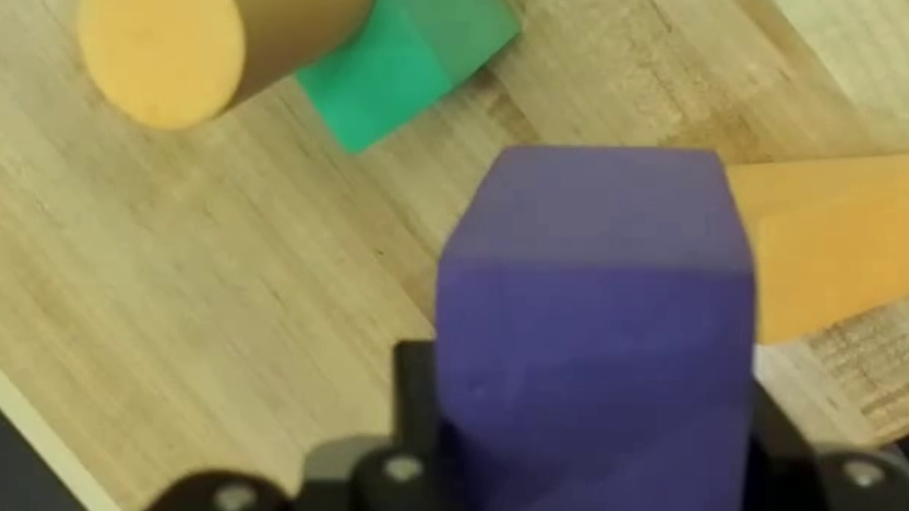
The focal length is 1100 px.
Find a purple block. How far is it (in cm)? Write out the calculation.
Pixel: (599, 268)
Endpoints: (443, 408), (750, 413)
Apparent size = √((750 − 443)² + (413 − 408)²) = 307 px
Physical size ≈ 3.7 cm
Distance from the camera = focal length × physical size ÷ apparent size = 1100 × 3.7 ÷ 307 = 13.3 cm
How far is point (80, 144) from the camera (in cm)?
42.9
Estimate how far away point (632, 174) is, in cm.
17.0
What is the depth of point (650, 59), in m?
0.34
